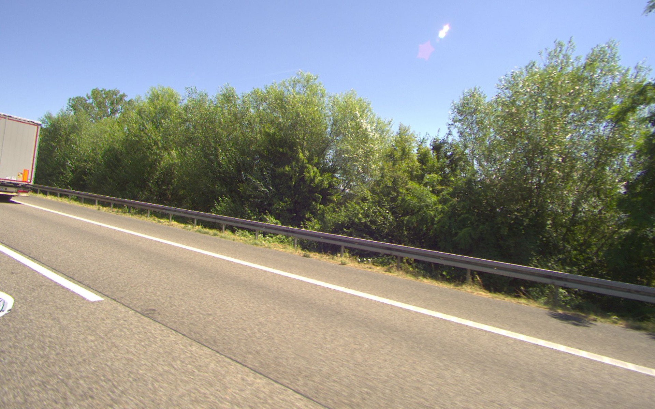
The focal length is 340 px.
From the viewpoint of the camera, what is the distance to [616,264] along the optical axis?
10363 mm

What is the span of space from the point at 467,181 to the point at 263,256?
8.24 meters

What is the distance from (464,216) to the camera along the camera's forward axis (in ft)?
39.4

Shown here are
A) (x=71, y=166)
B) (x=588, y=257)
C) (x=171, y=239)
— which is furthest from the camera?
(x=71, y=166)

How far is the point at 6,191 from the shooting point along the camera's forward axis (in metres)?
15.2

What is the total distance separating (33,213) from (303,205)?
11196mm

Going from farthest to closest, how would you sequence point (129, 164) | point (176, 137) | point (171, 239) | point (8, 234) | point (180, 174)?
1. point (129, 164)
2. point (180, 174)
3. point (176, 137)
4. point (171, 239)
5. point (8, 234)

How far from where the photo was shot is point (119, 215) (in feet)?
57.5

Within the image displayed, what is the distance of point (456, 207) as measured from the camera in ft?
44.2

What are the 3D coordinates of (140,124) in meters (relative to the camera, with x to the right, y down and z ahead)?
(-12.73, -5.83, 22.73)

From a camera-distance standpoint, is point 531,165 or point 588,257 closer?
point 531,165

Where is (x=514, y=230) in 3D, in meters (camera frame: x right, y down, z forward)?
(6.39, 0.56, 11.55)

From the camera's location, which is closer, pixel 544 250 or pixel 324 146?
pixel 544 250

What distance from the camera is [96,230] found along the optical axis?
10784 millimetres

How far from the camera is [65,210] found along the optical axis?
16357 mm

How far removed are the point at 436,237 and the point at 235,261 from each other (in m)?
8.46

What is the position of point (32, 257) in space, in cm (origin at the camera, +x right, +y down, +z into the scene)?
(-549, 78, 624)

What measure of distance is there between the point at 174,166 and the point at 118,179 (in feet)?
20.3

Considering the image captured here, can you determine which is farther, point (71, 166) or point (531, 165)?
point (71, 166)

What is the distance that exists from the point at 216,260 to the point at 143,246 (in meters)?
2.17

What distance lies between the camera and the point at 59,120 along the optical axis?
2962cm

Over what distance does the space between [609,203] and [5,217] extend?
807 inches

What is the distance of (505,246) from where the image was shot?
11.4m
